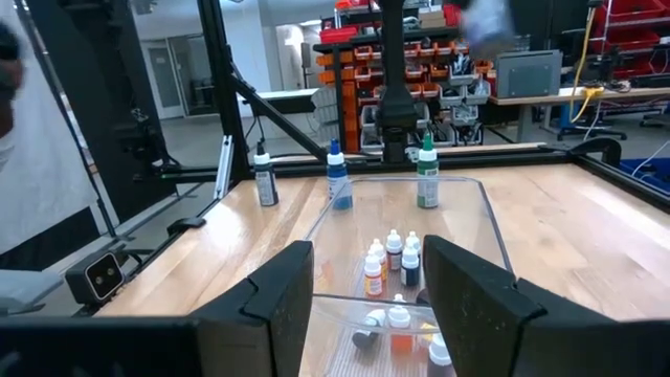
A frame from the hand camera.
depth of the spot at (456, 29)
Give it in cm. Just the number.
202.0
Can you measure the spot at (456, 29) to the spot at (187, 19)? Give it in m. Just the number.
3.145
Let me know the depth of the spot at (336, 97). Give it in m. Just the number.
2.613
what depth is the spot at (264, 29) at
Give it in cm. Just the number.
383.7
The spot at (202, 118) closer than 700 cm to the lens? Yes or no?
Yes
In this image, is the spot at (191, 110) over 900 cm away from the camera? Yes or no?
No
